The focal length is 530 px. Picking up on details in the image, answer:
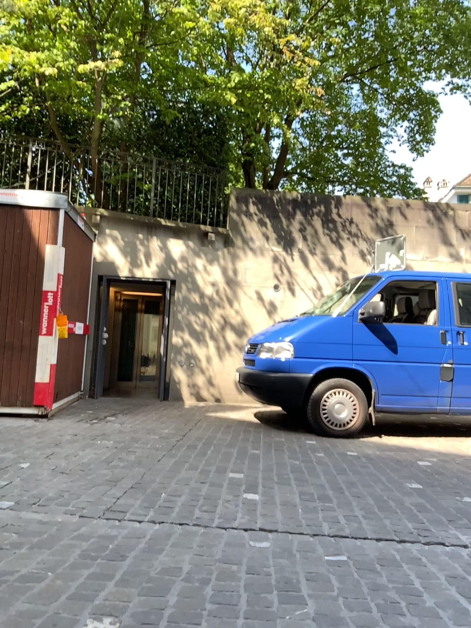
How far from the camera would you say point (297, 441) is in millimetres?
4867

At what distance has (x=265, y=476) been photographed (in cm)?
364

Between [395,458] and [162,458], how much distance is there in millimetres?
1922

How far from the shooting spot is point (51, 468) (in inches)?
138

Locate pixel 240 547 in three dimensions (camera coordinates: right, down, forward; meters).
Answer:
(0.02, 1.00, 2.25)

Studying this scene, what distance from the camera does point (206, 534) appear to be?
2408 mm

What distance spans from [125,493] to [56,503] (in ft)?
1.35

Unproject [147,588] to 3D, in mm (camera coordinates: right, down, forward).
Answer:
(-299, 926, 1761)

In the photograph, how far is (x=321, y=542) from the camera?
2.40 m

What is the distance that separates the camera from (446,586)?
1.94 meters

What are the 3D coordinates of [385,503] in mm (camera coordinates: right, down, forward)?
(896, 1150, 3170)

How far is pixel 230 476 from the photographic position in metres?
3.59

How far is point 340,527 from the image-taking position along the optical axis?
8.68 ft

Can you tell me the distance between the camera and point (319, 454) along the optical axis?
14.5 ft
